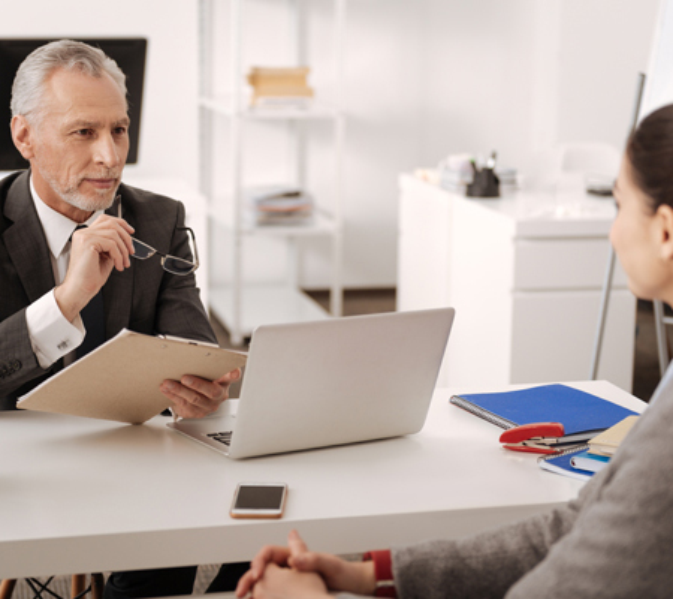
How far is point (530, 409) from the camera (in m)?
3.464
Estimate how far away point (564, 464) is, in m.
3.214
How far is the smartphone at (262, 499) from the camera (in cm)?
304.3
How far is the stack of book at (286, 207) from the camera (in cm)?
778.8
